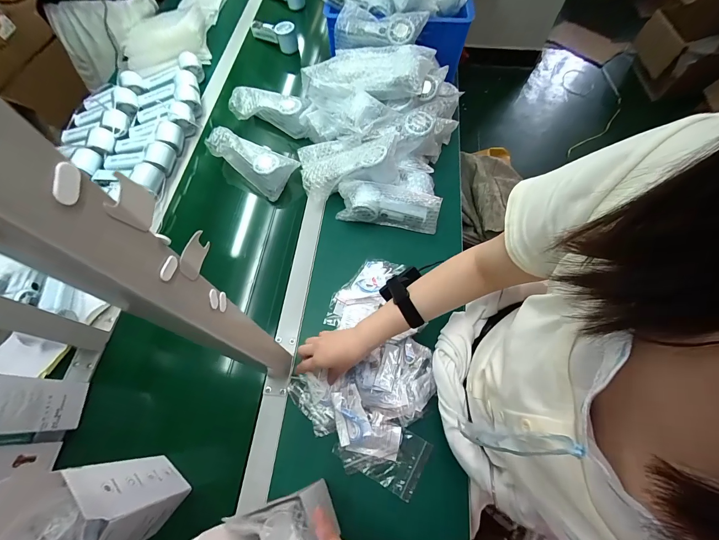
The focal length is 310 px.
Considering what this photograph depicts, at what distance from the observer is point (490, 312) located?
473mm

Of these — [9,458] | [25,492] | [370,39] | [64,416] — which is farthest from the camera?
[370,39]

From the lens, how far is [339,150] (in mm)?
682

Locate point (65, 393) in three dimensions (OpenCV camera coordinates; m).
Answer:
(-0.461, 0.194, 0.490)

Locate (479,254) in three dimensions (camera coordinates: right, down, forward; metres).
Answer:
(0.155, -0.020, 0.404)

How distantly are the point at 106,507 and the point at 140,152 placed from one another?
0.682 metres

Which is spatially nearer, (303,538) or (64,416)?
(303,538)

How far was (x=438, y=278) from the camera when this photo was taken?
43.4 cm

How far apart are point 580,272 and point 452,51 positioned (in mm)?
806

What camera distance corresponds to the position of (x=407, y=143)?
25.01 inches

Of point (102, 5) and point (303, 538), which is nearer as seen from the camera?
point (303, 538)

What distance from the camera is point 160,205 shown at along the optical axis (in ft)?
2.188

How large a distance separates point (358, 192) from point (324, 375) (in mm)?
348

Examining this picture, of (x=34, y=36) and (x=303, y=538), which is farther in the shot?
(x=34, y=36)

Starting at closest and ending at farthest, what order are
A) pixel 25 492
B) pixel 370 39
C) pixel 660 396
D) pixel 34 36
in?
pixel 660 396, pixel 25 492, pixel 370 39, pixel 34 36

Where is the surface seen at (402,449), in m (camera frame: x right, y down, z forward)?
(0.066, 0.275, 0.477)

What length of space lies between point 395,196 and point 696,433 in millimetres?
512

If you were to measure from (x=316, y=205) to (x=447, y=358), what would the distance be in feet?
1.333

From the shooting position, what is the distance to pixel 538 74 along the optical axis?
6.057 ft

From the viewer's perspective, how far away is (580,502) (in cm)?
21.0

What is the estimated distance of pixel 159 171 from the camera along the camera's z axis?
0.689m

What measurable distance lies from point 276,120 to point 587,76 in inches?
85.33

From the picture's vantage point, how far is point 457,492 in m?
0.486
